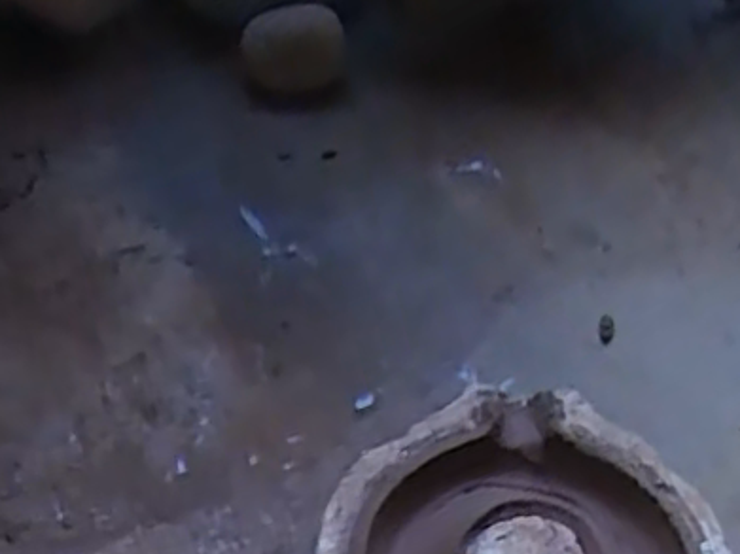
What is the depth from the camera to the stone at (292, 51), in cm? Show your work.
Edges: (239, 49), (345, 49)
Physical size across the line of sight ≈ 11.7 cm
Size in the image = 345 − 239 = 106 px
Focal length ≈ 1060 px
Depth = focal length × physical size ÷ size in the image = 1060 × 11.7 ÷ 106 = 117.0 cm
